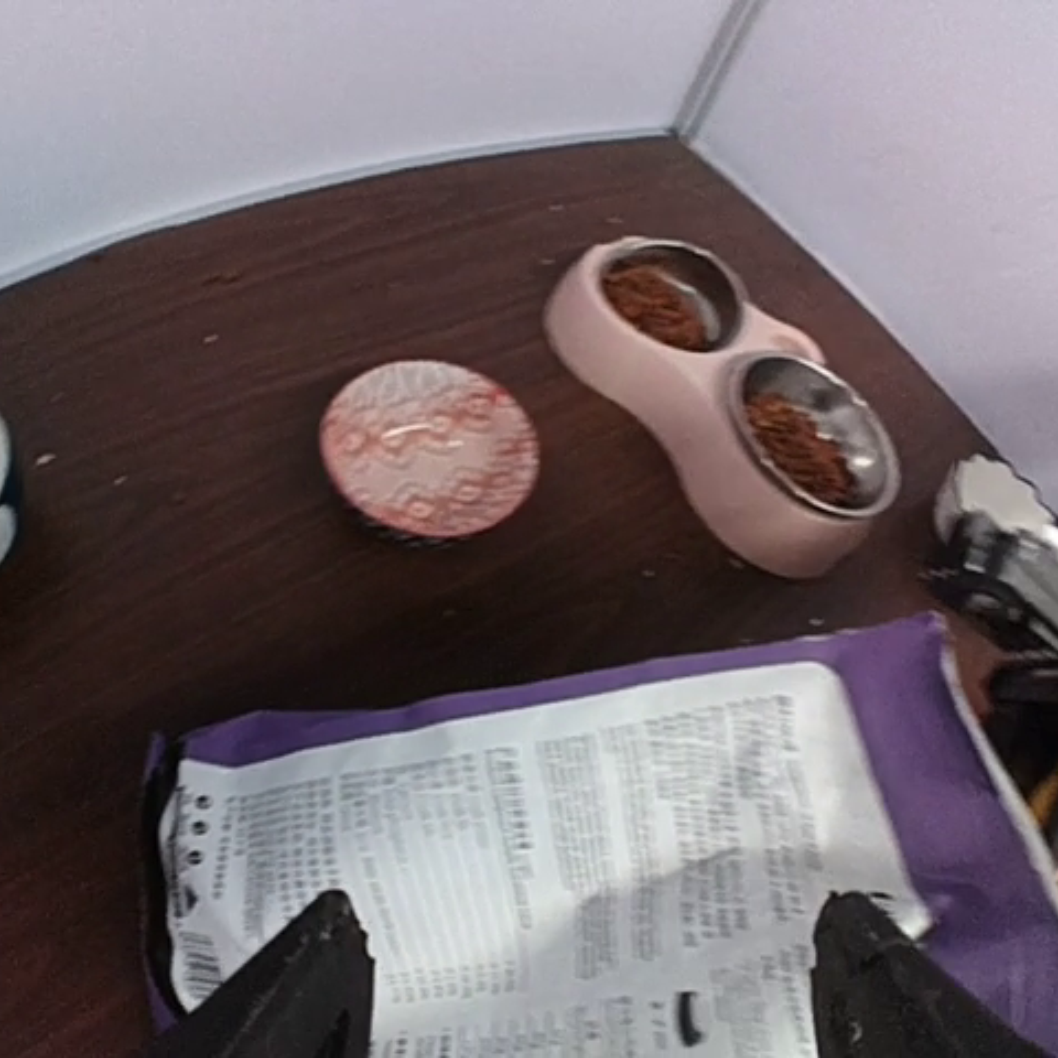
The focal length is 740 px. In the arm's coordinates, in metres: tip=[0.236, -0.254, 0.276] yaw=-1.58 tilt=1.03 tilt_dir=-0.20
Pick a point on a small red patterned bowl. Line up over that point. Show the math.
Small red patterned bowl: at (426, 441)
Where the gripper would land: (451, 955)
Offset right in the image: about -0.028 m
Offset up in the image: about 0.285 m
Image right, in the arm's axes = (cos(yaw), sin(yaw)) = (cos(-1.58), sin(-1.58)) = (-0.009, -1.000)
Image up, in the arm's axes = (-sin(yaw), cos(yaw)) = (1.000, -0.009)
Move = offset right * image right + offset up * image up = -0.028 * (-0.009, -1.000) + 0.285 * (1.000, -0.009) = (0.285, 0.025) m
Goal = tip + move = (0.236, -0.254) + (0.285, 0.025) = (0.521, -0.229) m
Distance to move = sqrt(0.285^2 + 0.025^2) = 0.286 m
Already lined up (within 0.02 m)? 0.286 >= 0.02, so no
